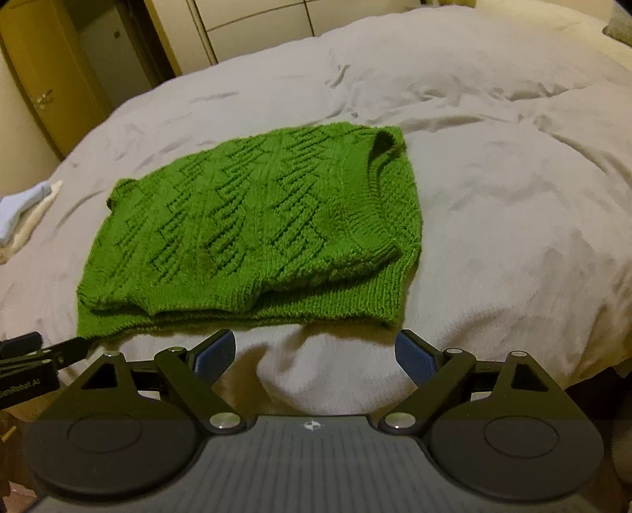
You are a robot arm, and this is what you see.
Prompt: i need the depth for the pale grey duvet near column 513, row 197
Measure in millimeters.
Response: 224mm

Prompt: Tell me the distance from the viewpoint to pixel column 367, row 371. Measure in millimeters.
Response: 189mm

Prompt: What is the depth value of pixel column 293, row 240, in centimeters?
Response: 23.0cm

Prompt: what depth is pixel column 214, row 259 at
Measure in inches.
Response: 9.3in

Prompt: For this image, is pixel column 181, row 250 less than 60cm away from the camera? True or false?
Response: True

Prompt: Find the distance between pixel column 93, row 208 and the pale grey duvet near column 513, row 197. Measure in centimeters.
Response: 64.5cm

